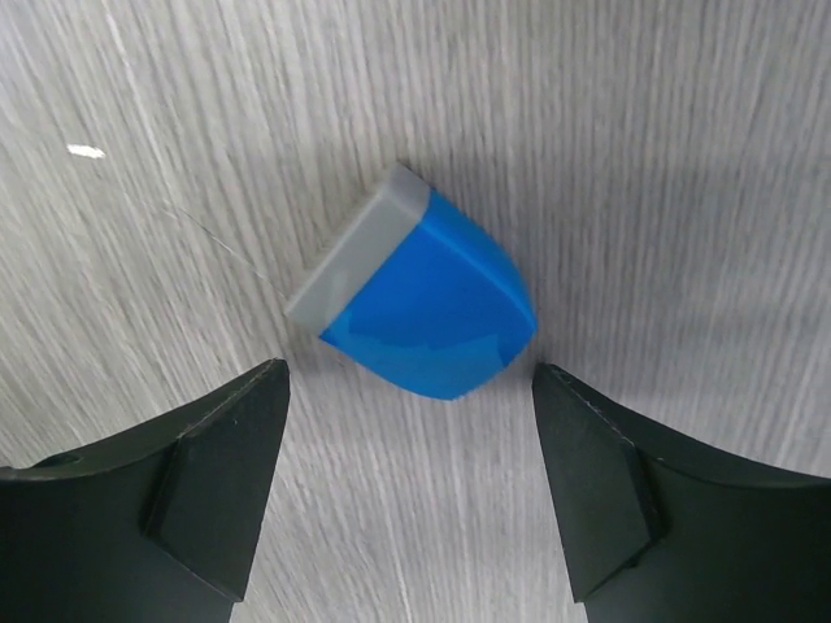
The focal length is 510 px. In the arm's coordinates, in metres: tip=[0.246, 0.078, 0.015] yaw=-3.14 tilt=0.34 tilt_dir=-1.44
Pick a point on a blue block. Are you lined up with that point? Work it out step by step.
Blue block: pixel (436, 318)
Going straight down, the gripper lands at: (407, 372)
Offset right in the picture ≈ 0.008 m
Offset up in the picture ≈ 0.028 m
Picture right, in the arm's axes = (cos(yaw), sin(yaw)) = (cos(-3.14), sin(-3.14)) = (-1.000, -0.002)
Picture up, in the arm's axes = (-sin(yaw), cos(yaw)) = (0.002, -1.000)
Move = offset right · picture right + offset up · picture up = 0.008 · (-1.000, -0.002) + 0.028 · (0.002, -1.000) = (-0.008, -0.028) m
New position = tip + move = (0.246, 0.078) + (-0.008, -0.028) = (0.238, 0.050) m
Distance to move = √((-0.008)² + (-0.028)²) = 0.029 m
Lined up (within 0.02 m)? 0.029 ≥ 0.02, so no
